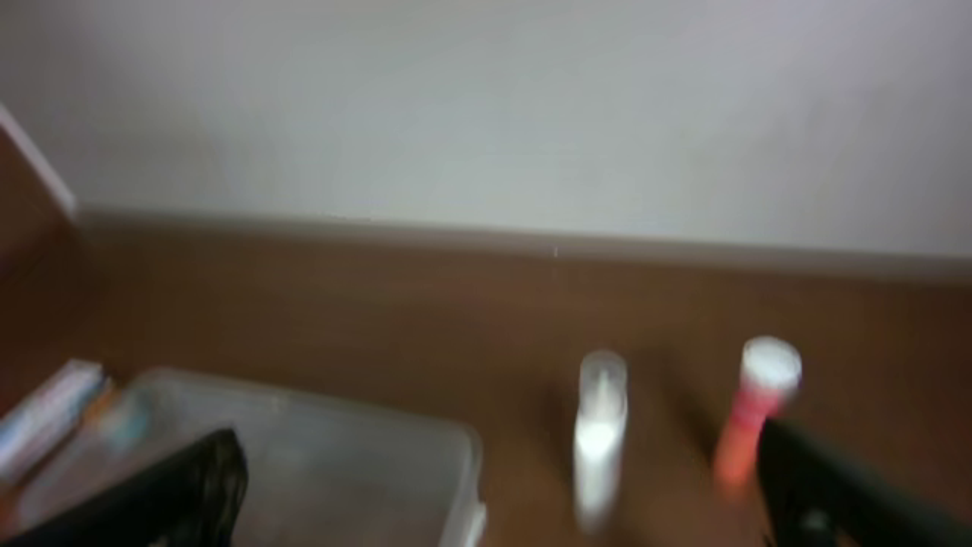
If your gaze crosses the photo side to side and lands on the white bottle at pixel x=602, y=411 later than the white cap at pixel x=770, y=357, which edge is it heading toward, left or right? left
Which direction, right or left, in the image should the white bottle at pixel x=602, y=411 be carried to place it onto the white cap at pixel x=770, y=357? right
